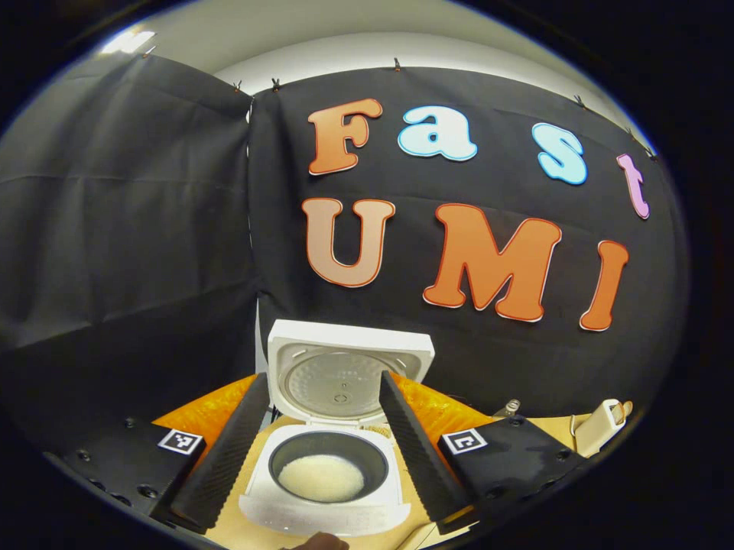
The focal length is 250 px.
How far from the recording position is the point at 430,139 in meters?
0.60

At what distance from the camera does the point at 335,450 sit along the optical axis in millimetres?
392

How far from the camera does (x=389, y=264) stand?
71.2 cm

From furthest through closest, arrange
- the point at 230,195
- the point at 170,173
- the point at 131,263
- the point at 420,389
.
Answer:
the point at 230,195 → the point at 170,173 → the point at 131,263 → the point at 420,389

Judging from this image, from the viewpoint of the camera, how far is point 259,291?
3.104ft

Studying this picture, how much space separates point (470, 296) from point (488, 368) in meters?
0.26

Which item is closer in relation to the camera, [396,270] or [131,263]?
[131,263]

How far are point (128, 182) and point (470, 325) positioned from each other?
3.351 feet

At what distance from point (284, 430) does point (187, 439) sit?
1.407ft

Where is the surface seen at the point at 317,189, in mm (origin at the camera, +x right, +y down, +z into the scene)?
(-162, -339, 790)

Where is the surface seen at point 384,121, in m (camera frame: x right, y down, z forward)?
(0.087, -0.560, 0.648)

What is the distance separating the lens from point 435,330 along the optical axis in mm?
675

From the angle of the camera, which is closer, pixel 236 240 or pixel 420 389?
pixel 420 389

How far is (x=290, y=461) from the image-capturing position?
0.35 metres

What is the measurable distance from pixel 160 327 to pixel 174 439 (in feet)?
2.19

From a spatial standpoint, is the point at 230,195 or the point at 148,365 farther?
the point at 230,195

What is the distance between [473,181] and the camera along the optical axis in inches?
22.64

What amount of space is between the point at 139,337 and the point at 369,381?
1.932 ft

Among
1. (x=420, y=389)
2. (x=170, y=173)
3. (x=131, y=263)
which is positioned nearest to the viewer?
(x=420, y=389)

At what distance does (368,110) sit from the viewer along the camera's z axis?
662mm

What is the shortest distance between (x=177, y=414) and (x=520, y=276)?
2.279 ft

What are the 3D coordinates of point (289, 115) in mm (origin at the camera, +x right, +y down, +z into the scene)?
(-286, -775, 791)

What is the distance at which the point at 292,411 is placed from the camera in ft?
1.23
